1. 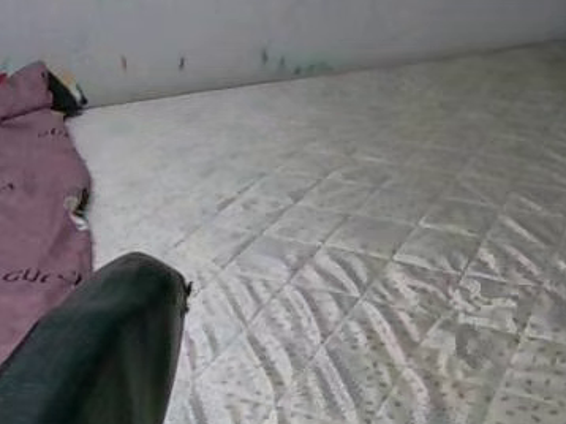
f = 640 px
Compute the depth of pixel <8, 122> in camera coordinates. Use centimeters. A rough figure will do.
approx. 122 centimeters
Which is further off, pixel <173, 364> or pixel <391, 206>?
pixel <391, 206>
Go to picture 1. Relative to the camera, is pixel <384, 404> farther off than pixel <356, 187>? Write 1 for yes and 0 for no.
0
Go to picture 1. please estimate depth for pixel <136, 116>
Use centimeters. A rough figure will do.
approx. 132 centimeters
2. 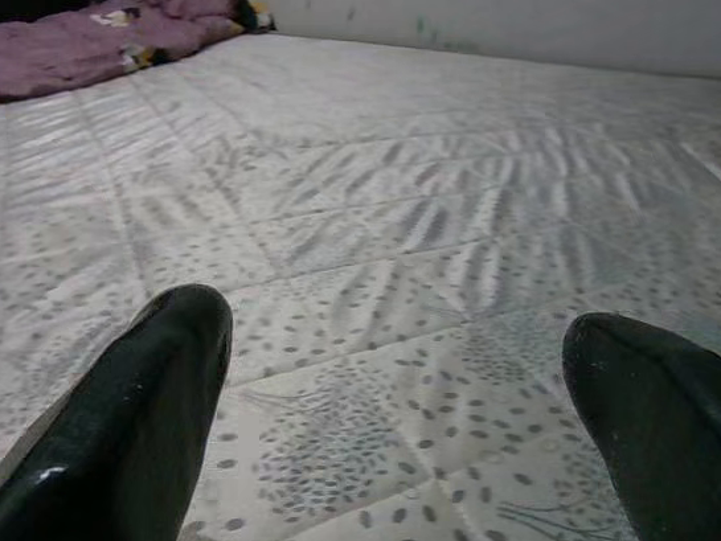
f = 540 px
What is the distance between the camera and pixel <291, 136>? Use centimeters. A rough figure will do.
approx. 71 centimeters
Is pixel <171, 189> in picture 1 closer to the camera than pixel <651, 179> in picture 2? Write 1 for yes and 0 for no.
0
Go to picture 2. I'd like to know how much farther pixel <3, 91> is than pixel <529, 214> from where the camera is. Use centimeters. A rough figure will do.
approx. 27 centimeters
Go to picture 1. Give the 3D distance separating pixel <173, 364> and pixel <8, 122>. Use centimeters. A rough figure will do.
approx. 123 centimeters
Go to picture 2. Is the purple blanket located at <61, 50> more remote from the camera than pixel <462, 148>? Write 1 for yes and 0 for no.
1
